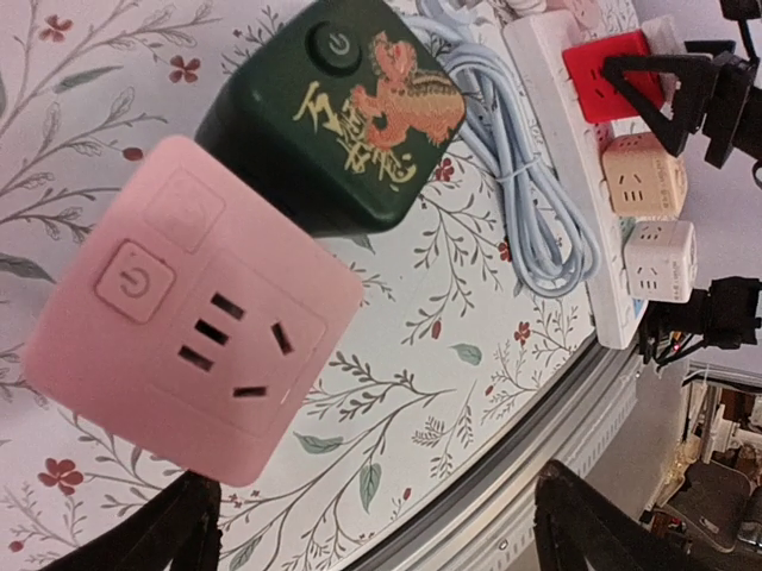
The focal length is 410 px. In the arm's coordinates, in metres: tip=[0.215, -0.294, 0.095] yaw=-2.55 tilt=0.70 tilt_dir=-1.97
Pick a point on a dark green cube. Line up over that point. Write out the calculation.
Dark green cube: pixel (333, 113)
Spot straight below the gripper: (256, 386)
Error right in the picture ≈ -0.007 m, after correcting for the viewing angle (in raw pixels, the point is right of the landing spot)
Error up in the picture ≈ 0.092 m
Picture right, in the arm's axes = (cos(yaw), sin(yaw)) = (cos(-2.55), sin(-2.55)) = (-0.830, -0.558)
Picture up, in the arm's axes = (-sin(yaw), cos(yaw)) = (0.558, -0.830)
Move = error right × picture right + error up × picture up = -0.007 × (-0.830, -0.558) + 0.092 × (0.558, -0.830) = (0.057, -0.072) m
New position = tip + move = (0.215, -0.294) + (0.057, -0.072) = (0.272, -0.366) m
Length of the move = √(0.057² + (-0.072)²) = 0.092 m
Lined up before moving (within 0.02 m)? 0.092 ≥ 0.02, so no
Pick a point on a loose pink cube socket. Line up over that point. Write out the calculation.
Loose pink cube socket: pixel (191, 309)
Spot straight below the gripper: (256, 386)
Error right in the picture ≈ -0.040 m
Error up in the picture ≈ 0.048 m
Picture right, in the arm's axes = (cos(yaw), sin(yaw)) = (cos(-2.55), sin(-2.55)) = (-0.830, -0.558)
Picture up, in the arm's axes = (-sin(yaw), cos(yaw)) = (0.558, -0.830)
Move = error right × picture right + error up × picture up = -0.040 × (-0.830, -0.558) + 0.048 × (0.558, -0.830) = (0.060, -0.018) m
New position = tip + move = (0.215, -0.294) + (0.060, -0.018) = (0.275, -0.312) m
Length of the move = √(0.060² + (-0.018)²) = 0.063 m
Lined up before moving (within 0.02 m)? 0.063 ≥ 0.02, so no
